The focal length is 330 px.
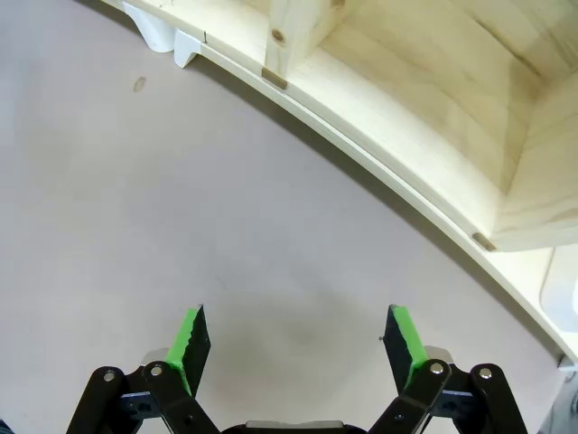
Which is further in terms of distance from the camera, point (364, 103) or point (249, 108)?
point (249, 108)

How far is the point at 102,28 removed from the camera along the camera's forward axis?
265 mm

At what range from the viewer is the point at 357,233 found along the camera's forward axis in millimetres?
265

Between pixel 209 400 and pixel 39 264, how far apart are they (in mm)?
187

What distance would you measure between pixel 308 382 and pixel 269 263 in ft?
0.331

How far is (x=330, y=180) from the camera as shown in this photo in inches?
10.59

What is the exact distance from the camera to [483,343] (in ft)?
0.873

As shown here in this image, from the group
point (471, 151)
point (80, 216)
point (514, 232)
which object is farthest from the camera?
point (80, 216)

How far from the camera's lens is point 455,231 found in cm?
22.4

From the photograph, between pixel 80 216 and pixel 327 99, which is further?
pixel 80 216

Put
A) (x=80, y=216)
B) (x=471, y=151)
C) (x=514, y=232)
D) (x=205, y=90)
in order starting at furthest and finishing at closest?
(x=205, y=90)
(x=80, y=216)
(x=471, y=151)
(x=514, y=232)

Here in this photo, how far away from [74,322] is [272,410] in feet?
0.585

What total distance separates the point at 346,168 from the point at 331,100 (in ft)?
0.259

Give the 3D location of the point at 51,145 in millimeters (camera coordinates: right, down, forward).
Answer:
(-220, -73, 242)

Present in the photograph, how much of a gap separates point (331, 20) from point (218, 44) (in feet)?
0.272

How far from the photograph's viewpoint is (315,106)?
210mm

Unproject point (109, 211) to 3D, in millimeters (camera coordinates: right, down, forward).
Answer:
(-148, -11, 242)

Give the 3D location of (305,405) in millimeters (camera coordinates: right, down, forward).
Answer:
(13, 147, 238)

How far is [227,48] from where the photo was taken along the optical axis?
20.8 centimetres

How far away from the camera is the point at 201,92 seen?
0.266 metres

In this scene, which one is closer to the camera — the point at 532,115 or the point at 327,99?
the point at 327,99

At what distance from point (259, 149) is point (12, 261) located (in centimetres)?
25.1

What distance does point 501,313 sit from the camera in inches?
10.76
